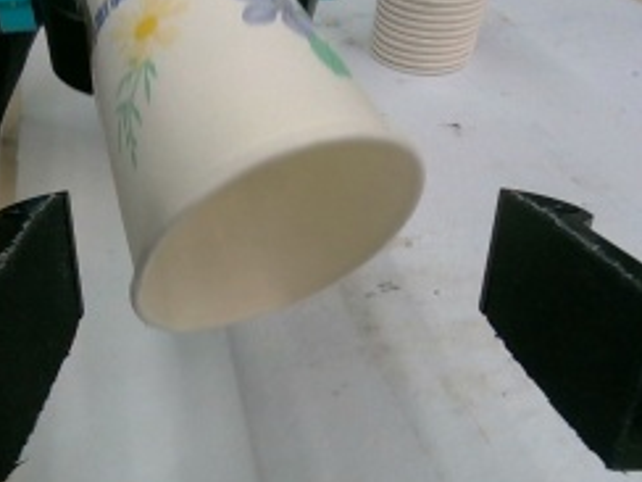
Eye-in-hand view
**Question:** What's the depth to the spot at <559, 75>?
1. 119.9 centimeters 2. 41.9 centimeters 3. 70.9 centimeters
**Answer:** 2

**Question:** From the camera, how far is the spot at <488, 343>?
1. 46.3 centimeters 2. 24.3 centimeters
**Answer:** 2

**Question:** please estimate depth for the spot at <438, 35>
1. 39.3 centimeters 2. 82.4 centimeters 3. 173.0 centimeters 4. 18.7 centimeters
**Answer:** 1

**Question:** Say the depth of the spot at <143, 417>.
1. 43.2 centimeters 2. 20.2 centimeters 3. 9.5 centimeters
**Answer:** 2

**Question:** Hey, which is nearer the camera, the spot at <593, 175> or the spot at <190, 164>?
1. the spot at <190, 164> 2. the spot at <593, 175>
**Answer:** 1

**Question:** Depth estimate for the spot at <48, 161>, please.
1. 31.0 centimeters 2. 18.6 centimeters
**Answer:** 1

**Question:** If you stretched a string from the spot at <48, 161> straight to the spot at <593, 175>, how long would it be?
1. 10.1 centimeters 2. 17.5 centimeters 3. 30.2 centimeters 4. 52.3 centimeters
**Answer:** 3

